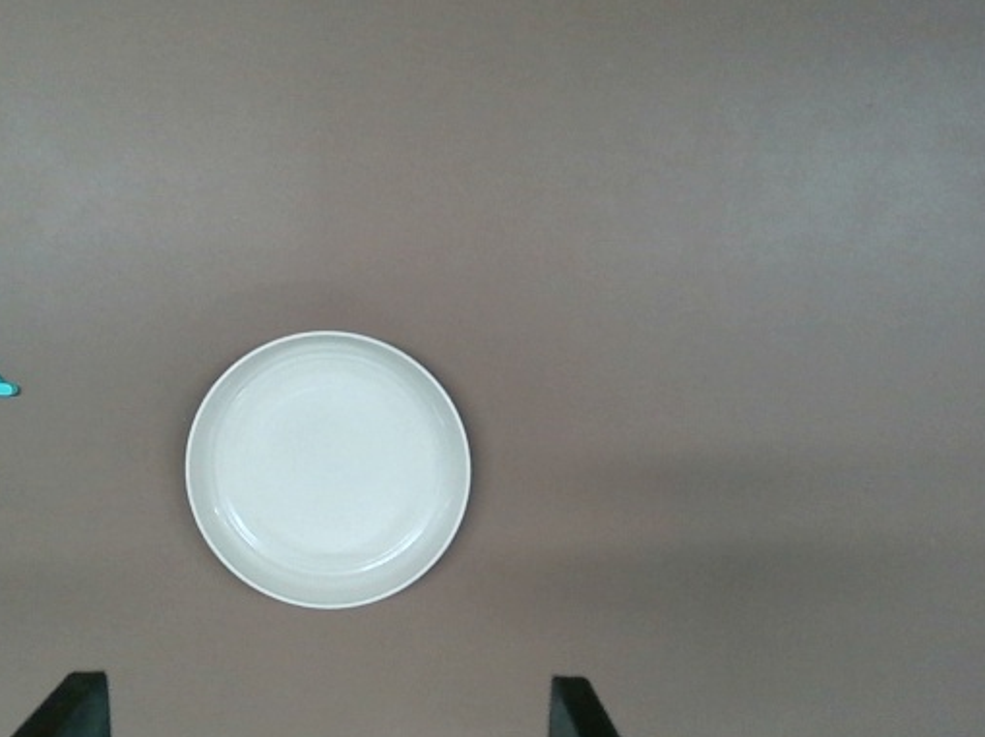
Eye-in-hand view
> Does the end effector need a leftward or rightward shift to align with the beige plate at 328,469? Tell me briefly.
The beige plate at 328,469 lies to the gripper's left.
